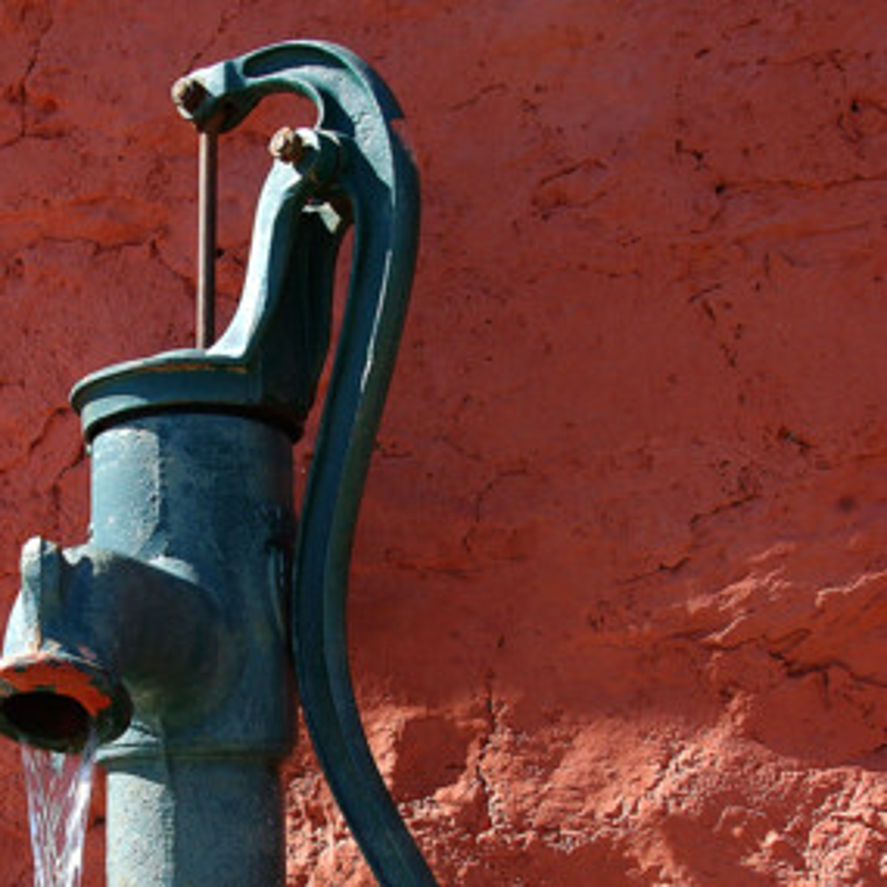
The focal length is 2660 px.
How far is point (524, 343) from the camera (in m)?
1.673
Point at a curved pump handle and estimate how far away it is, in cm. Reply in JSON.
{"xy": [325, 648], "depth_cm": 137.1}
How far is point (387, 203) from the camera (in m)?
1.399
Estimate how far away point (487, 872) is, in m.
1.614
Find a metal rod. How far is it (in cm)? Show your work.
Pixel: (206, 238)
Edges: (203, 350), (210, 132)
Size in pixels = √((210 - 203)² + (350 - 132)²) = 218 px
True size ≈ 12.0 cm
Distance from the camera = focal length · true size / size in pixels = 2660 · 12.0 / 218 = 146.4 cm
